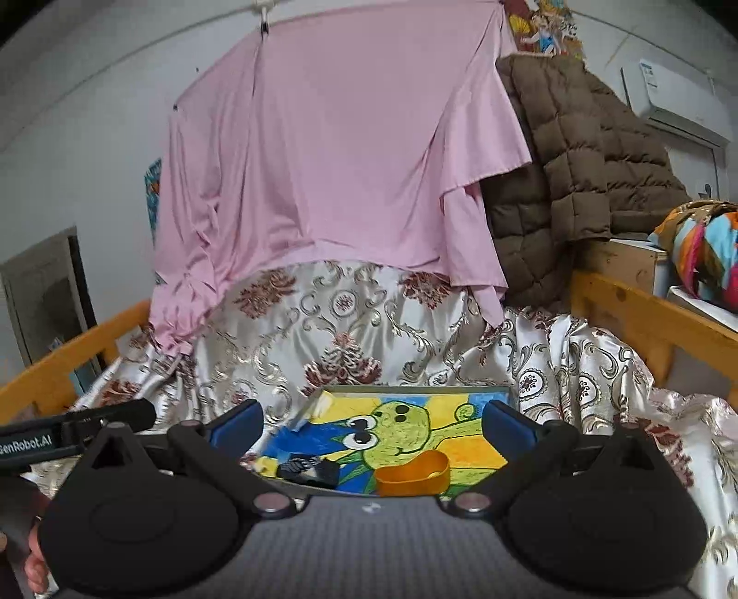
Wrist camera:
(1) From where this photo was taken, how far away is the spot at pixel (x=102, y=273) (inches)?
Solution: 45 in
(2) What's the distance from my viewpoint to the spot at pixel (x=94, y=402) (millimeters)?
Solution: 489 mm
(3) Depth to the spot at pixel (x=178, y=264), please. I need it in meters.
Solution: 1.04 m
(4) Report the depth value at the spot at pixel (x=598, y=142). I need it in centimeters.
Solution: 51 cm
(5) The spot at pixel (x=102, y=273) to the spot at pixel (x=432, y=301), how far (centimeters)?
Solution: 140 cm
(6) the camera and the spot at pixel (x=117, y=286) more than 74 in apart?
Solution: No
